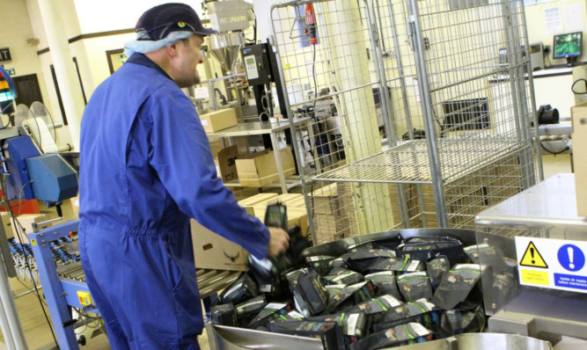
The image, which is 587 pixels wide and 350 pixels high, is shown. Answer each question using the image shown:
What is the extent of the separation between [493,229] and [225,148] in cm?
519

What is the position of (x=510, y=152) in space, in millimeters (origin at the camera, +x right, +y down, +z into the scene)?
(960, -99, 2369)

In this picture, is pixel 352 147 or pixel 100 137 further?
pixel 352 147

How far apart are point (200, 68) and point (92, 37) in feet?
7.41

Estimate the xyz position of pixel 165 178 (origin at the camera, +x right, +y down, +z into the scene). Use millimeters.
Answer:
(-378, 9, 1589)

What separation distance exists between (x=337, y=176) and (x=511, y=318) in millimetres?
1277

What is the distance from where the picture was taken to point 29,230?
3.88m

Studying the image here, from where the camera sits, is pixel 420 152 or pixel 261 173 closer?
pixel 420 152

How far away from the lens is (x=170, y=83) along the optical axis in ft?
5.50

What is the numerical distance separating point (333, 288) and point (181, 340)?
1.63 ft

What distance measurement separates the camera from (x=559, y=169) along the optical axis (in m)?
4.77

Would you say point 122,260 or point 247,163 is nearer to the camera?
point 122,260

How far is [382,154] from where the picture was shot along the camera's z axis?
2721 mm

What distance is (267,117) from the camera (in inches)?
268

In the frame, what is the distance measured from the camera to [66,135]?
1130 centimetres

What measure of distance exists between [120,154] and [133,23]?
987cm

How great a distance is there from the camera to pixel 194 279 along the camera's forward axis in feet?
5.67

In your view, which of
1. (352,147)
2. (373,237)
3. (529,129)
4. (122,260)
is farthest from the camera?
(352,147)

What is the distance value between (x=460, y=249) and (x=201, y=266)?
116 cm

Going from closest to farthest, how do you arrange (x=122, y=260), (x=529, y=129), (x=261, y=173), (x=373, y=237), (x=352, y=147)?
(x=122, y=260), (x=373, y=237), (x=529, y=129), (x=352, y=147), (x=261, y=173)

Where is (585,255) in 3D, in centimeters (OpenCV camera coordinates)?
(58, 16, 107)

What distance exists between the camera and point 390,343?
1.33 metres

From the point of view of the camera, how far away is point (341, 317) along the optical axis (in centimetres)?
147
